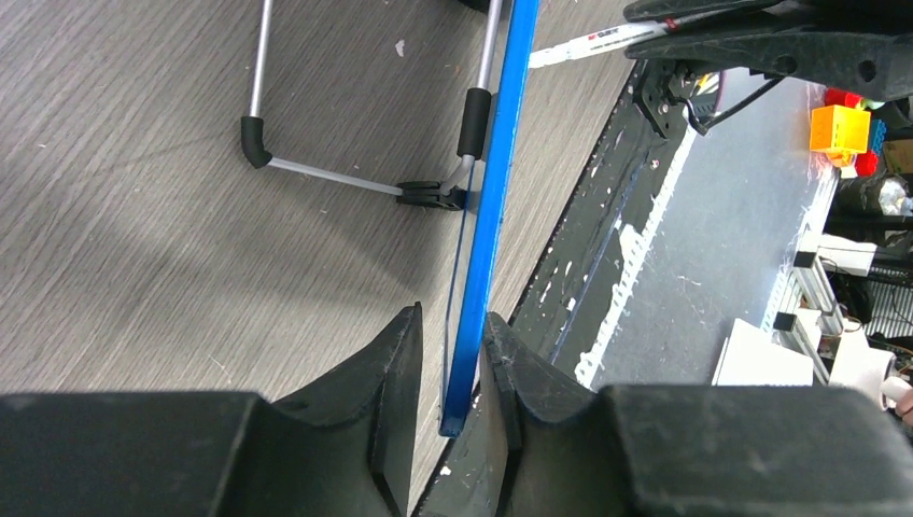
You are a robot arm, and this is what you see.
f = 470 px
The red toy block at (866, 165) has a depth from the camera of 827 millimetres.
